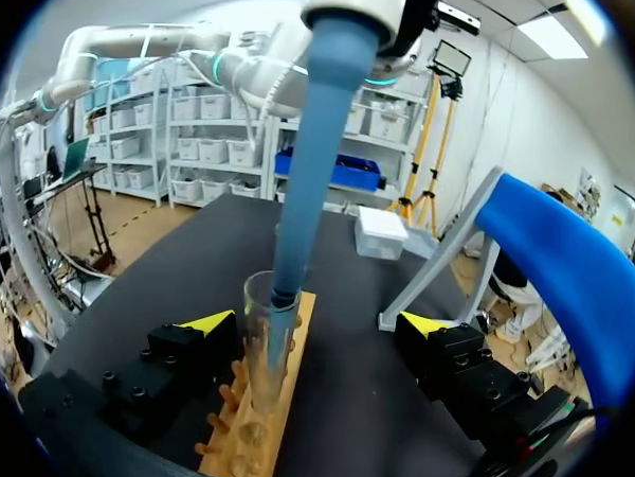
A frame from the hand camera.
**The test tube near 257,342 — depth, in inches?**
That's 3.4 in.

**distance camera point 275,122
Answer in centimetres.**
Looks like 159.2 cm.

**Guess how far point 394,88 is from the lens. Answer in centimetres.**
I'd estimate 134.4 cm.

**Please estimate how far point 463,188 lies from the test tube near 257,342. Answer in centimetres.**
Estimated: 262.4 cm.

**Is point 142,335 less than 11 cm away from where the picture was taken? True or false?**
false

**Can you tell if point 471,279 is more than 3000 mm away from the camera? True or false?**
false

